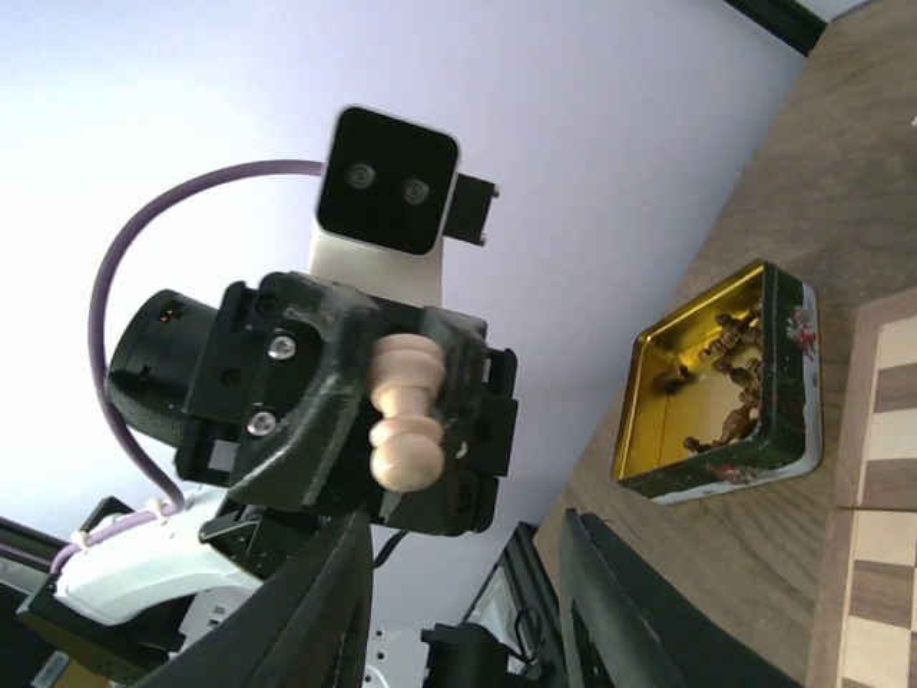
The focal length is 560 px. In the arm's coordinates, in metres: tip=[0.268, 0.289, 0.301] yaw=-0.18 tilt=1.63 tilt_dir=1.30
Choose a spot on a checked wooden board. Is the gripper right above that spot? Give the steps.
Checked wooden board: pixel (864, 638)
Where the gripper would land: (465, 545)
Error right in the picture ≈ -0.044 m, after correcting for the viewing angle (in raw pixels, the point is right of the landing spot)
Error up in the picture ≈ 0.141 m, after correcting for the viewing angle (in raw pixels, the point is below the landing spot)
Picture right, in the arm's axes = (cos(yaw), sin(yaw)) = (cos(-0.18), sin(-0.18)) = (0.984, -0.179)
Picture up, in the arm's axes = (-sin(yaw), cos(yaw)) = (0.179, 0.984)
Move = error right × picture right + error up × picture up = -0.044 × (0.984, -0.179) + 0.141 × (0.179, 0.984) = (-0.018, 0.147) m
Target = tip + move = (0.268, 0.289) + (-0.018, 0.147) = (0.250, 0.436) m
Length of the move = √((-0.018)² + 0.147²) = 0.148 m
Lined up (within 0.02 m)? 0.148 ≥ 0.02, so no
